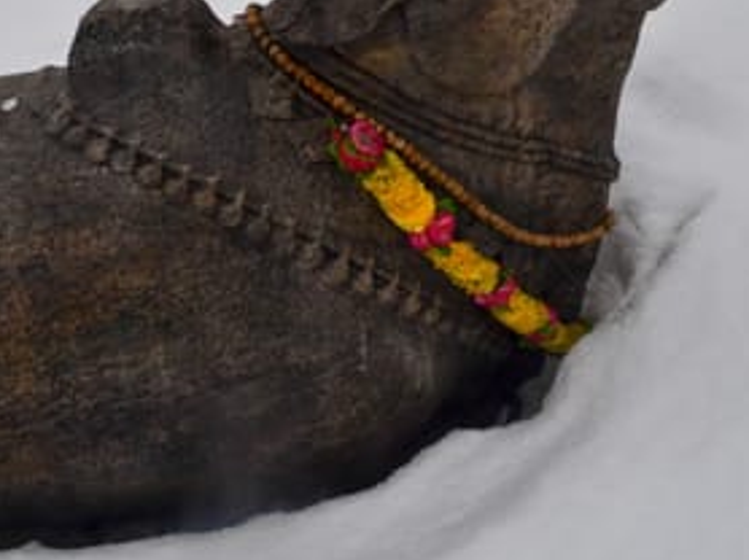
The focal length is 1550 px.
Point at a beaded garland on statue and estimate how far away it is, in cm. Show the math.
Position in the image: (435, 211)
Endpoints: (246, 25), (575, 343)
Size in the image = sqrt((575 - 246)^2 + (343 - 25)^2) = 458 px
True size ≈ 60.4 cm
Depth = focal length * true size / size in the image = 1550 * 60.4 / 458 = 204.4 cm
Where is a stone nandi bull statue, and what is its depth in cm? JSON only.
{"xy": [173, 232], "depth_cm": 196.2}
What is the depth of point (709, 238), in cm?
224.5
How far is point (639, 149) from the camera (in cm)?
252.6
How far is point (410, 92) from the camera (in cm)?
209.0
